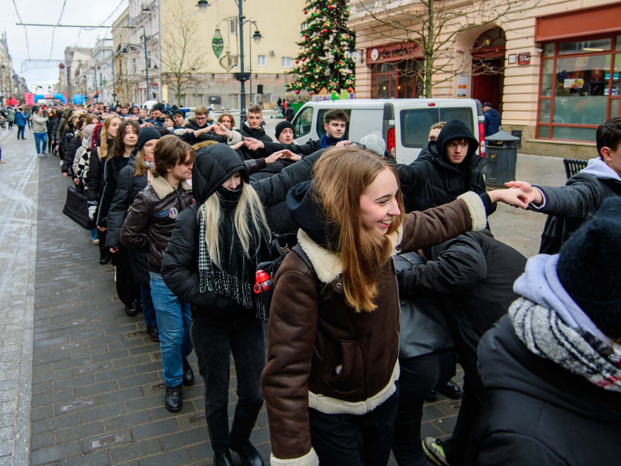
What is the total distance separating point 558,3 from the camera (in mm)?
17174

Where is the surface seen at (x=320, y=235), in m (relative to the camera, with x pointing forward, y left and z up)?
(2.03, -0.04, -0.01)

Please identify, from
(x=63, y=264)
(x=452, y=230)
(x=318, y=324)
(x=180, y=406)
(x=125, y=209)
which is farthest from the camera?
(x=63, y=264)

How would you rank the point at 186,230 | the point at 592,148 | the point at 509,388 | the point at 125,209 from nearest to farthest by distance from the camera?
1. the point at 509,388
2. the point at 186,230
3. the point at 125,209
4. the point at 592,148

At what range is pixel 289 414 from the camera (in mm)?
2032

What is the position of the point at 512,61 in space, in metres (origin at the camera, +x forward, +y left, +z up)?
(19.21, -7.02, 5.98)

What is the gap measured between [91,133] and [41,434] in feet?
19.3

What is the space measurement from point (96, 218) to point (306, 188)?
5.88m

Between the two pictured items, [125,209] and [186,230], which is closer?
[186,230]

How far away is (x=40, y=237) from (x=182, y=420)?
7.10 metres

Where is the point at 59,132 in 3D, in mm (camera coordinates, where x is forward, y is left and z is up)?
(17579, 7938, 3177)

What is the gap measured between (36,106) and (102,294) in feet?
137

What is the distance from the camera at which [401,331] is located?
265 centimetres

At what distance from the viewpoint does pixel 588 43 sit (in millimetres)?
16731

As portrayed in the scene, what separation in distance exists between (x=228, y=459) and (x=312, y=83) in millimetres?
28786

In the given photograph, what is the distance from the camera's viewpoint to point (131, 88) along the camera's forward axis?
69868 millimetres

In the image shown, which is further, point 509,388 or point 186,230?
point 186,230

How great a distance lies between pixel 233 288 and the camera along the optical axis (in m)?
3.19

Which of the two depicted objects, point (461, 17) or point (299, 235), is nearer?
point (299, 235)

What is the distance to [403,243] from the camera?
249 cm

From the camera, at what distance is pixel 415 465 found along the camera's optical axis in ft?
9.36

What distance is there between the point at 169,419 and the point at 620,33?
16.9 m

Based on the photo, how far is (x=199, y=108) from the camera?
10.1 metres
